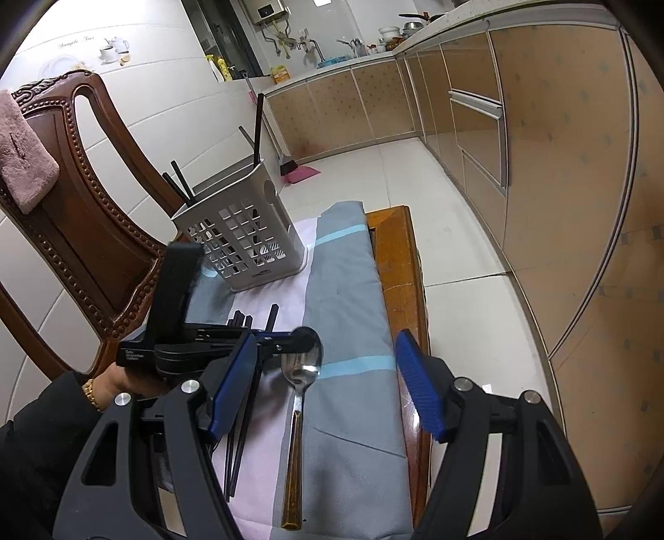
Prompt: I'm trying to figure out if the point at (192, 173) or the point at (292, 455) is closer to the camera. Which?
Response: the point at (292, 455)

Prompt: Tell me which of the point at (380, 358) and the point at (453, 413) sits nearer to the lens.
Response: the point at (453, 413)

Prompt: What's the camera's distance to the point at (470, 193)? I need it in mm.
Response: 928 mm

Prompt: please estimate depth for the point at (246, 96)
I need it in mm.
Response: 1517 mm

Prompt: what depth is the point at (408, 219) at
I need it in mm.
Response: 377 mm

Prompt: Between the point at (408, 219) and the point at (246, 96), what's the distance? I need it in mm.
Response: 1823 mm

